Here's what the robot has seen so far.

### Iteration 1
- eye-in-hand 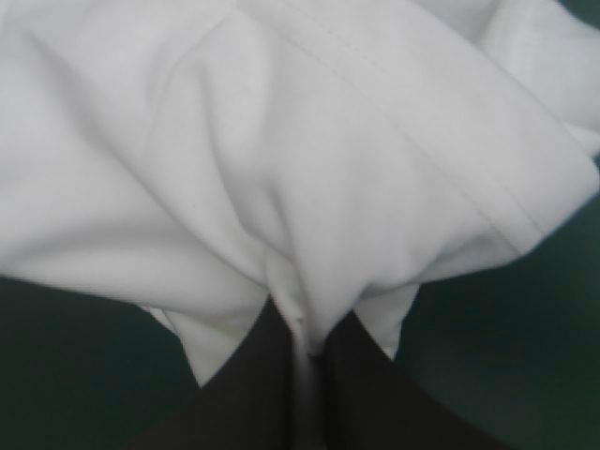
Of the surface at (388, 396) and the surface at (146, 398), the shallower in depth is the surface at (388, 396).
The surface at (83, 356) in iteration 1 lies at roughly 23.3 cm from the camera.
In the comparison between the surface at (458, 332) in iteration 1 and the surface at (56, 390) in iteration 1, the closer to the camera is the surface at (458, 332) in iteration 1.

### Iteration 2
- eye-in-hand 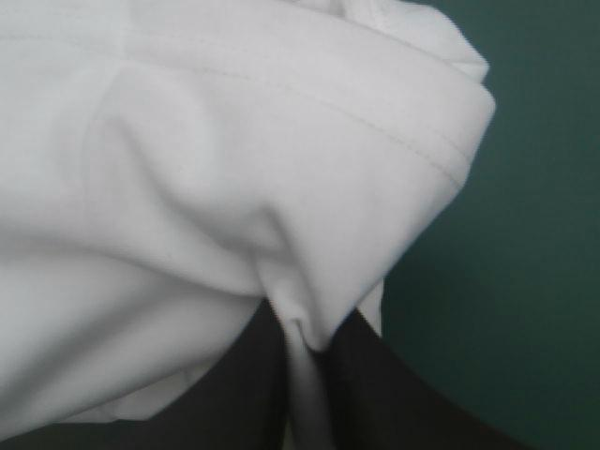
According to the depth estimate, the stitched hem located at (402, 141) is 9.9 cm from the camera.
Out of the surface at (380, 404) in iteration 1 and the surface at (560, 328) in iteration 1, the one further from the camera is the surface at (560, 328) in iteration 1.
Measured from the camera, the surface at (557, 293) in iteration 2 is 17.2 cm away.
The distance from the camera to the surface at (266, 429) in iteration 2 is 6.8 cm.
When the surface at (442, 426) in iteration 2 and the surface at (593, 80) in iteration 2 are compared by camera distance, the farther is the surface at (593, 80) in iteration 2.
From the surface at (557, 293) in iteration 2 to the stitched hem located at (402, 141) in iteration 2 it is 11.4 cm.
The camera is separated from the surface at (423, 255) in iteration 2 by 17.7 cm.
